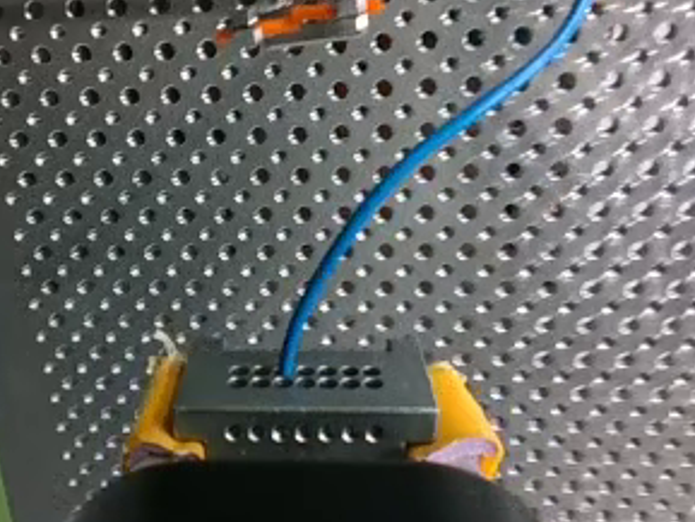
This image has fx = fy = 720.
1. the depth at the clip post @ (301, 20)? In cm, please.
It's 17.3 centimeters away.
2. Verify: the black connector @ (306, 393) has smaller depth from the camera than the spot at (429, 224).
yep
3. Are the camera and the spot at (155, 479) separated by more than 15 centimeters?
nope
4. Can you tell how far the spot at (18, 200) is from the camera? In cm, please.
Approximately 36.6 centimeters.
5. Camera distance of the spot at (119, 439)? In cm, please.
Somewhere near 41.8 centimeters.
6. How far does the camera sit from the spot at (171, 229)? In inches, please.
Maybe 14.5 inches.
